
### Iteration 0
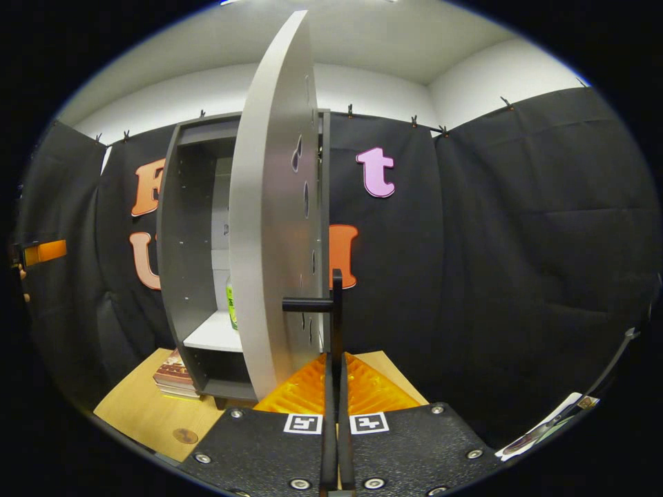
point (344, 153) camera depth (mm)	629
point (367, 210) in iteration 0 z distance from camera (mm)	649
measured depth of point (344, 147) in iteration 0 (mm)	629

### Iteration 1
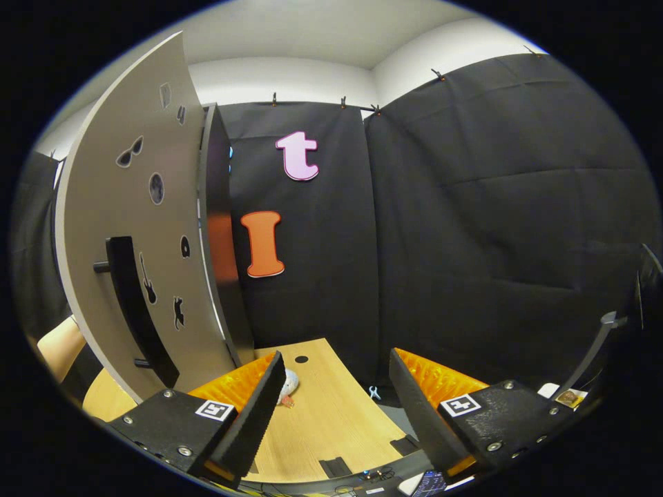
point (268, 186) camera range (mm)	781
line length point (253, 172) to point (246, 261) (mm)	385

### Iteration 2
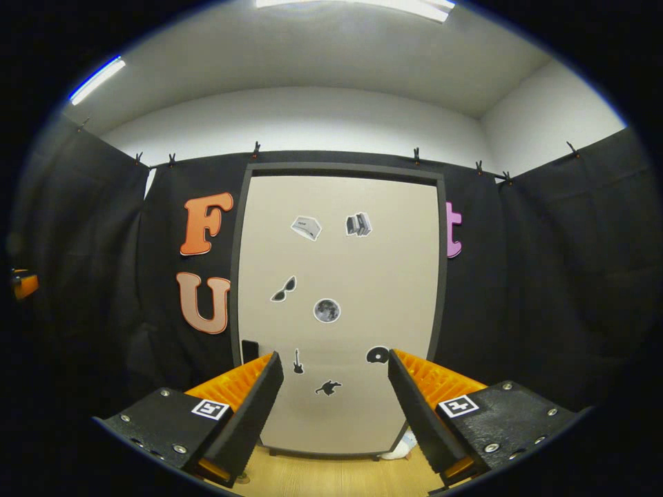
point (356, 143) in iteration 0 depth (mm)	639
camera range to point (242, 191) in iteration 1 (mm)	747
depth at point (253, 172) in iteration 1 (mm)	757
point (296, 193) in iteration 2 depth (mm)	359
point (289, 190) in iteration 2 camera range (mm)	359
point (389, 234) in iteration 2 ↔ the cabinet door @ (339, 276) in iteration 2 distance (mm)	114
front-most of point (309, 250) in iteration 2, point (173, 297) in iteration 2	point (309, 250) in iteration 2
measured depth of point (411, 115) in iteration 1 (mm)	676
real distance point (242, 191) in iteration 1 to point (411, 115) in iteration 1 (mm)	731
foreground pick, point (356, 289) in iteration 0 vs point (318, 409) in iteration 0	point (318, 409) in iteration 0
